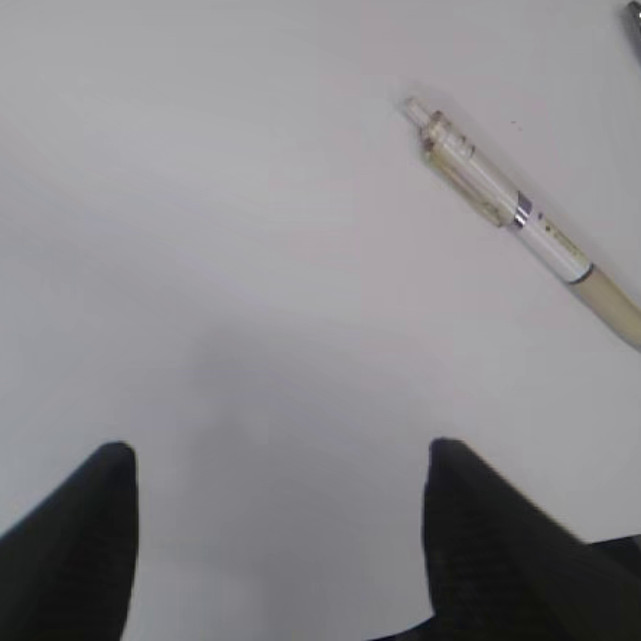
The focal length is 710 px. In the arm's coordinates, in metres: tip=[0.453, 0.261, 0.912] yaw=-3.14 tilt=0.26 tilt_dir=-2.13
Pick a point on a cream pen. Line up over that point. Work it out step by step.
Cream pen: pixel (536, 228)
Where the gripper would land: (220, 329)
Offset right in the picture ≈ 0.119 m
Offset up in the picture ≈ 0.039 m
Picture right, in the arm's axes = (cos(yaw), sin(yaw)) = (cos(-3.14), sin(-3.14)) = (-1.000, -0.002)
Picture up, in the arm's axes = (-sin(yaw), cos(yaw)) = (0.002, -1.000)
Move = offset right × picture right + offset up × picture up = 0.119 × (-1.000, -0.002) + 0.039 × (0.002, -1.000) = (-0.119, -0.039) m
Target = tip + move = (0.453, 0.261) + (-0.119, -0.039) = (0.334, 0.222) m
Distance to move = √((-0.119)² + (-0.039)²) = 0.125 m
Lined up before moving (within 0.02 m)? 0.125 ≥ 0.02, so no
